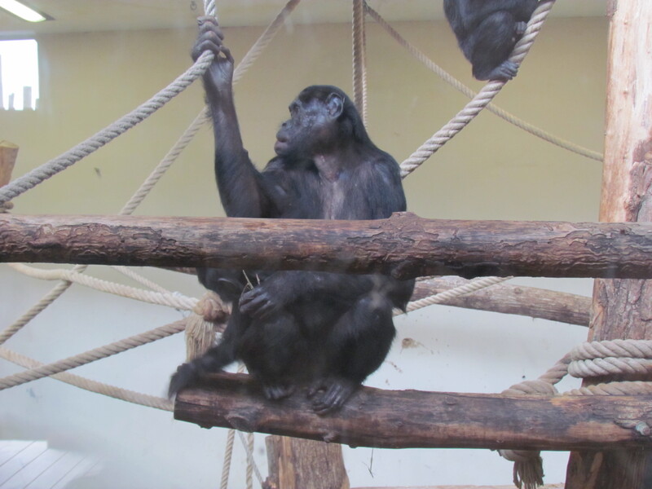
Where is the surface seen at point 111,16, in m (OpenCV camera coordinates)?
(-1.50, -1.59, 4.20)

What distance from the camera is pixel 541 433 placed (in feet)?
5.86

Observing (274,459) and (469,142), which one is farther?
(469,142)

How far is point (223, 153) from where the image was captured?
2.15 metres

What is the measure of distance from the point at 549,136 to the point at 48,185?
3449mm

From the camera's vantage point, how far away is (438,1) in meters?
4.26

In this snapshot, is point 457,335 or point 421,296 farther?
point 457,335

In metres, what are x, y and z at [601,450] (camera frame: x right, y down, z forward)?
(0.83, 0.62, 1.82)

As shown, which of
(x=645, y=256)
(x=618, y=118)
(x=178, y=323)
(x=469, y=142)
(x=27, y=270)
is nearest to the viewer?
(x=645, y=256)

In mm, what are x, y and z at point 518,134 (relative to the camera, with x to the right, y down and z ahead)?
(1430, -819, 4461)

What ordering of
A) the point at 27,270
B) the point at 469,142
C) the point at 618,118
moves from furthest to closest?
the point at 469,142
the point at 27,270
the point at 618,118

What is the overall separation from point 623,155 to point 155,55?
321 centimetres

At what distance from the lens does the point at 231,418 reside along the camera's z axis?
73.4 inches

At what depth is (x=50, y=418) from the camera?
15.1 feet

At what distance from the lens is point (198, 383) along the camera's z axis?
196cm

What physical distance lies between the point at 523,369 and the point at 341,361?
2.83 metres

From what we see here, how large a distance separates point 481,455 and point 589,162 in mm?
2341

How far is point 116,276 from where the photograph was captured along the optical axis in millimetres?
4574

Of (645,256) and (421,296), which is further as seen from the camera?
(421,296)

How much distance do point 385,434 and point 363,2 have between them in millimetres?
2157

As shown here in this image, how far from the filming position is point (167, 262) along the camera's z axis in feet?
4.21

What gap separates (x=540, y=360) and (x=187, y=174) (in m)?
2.87

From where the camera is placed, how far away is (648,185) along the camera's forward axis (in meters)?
2.09
